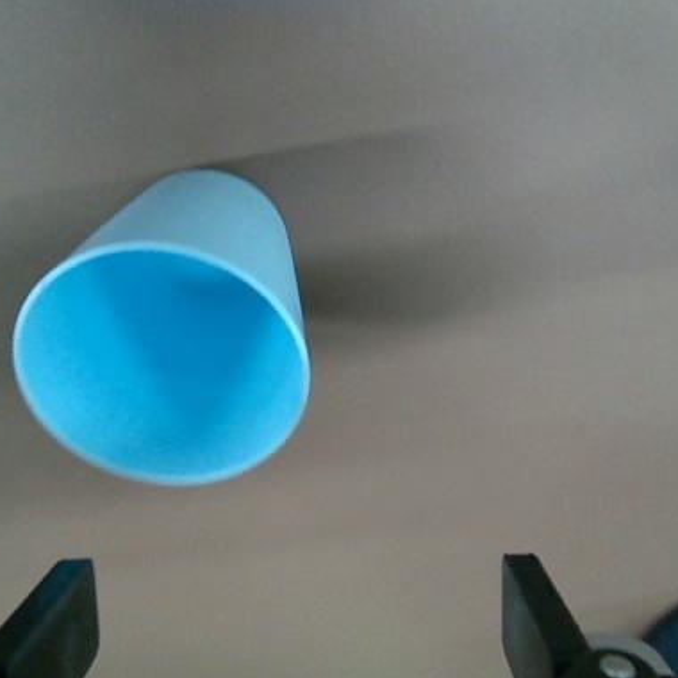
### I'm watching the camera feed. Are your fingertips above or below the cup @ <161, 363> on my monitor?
Below.

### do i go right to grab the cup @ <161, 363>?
No.

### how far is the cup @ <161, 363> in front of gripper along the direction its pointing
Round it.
8 cm.

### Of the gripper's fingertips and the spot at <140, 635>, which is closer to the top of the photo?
The gripper's fingertips.

